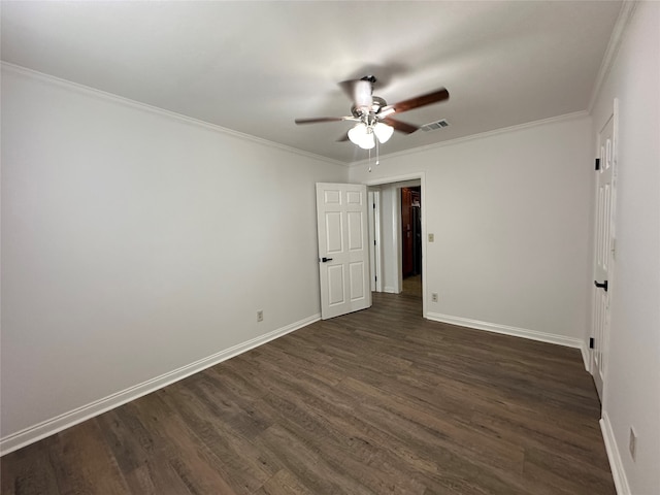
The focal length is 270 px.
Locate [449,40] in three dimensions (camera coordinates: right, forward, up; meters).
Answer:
(0.70, 1.57, 1.22)

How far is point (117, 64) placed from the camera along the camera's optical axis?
173cm

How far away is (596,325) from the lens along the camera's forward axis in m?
2.20

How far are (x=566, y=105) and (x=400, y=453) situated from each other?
3243 mm

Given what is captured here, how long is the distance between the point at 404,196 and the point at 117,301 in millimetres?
5643

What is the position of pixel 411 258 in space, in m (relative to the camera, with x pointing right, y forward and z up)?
(2.12, 6.88, -0.28)

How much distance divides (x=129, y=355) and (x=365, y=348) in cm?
226

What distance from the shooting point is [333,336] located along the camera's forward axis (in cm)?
339

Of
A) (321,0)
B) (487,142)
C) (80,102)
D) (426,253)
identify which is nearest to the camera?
(321,0)

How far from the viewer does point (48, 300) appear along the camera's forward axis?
73.9 inches

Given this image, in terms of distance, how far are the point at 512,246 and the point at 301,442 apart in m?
3.03

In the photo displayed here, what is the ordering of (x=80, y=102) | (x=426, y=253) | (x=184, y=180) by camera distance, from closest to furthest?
(x=80, y=102), (x=184, y=180), (x=426, y=253)

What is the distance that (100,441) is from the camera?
1813 millimetres

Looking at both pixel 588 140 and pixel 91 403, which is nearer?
pixel 91 403

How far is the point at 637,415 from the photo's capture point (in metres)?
1.18

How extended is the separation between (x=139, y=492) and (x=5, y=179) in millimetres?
2070

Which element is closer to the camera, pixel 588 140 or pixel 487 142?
pixel 588 140

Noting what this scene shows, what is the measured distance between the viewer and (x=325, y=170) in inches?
162

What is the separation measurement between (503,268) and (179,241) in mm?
3631

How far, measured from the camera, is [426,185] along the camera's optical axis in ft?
12.2

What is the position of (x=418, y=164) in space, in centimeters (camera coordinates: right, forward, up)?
(125, 378, 118)

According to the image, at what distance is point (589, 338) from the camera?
2.48 m

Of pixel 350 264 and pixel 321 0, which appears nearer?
pixel 321 0
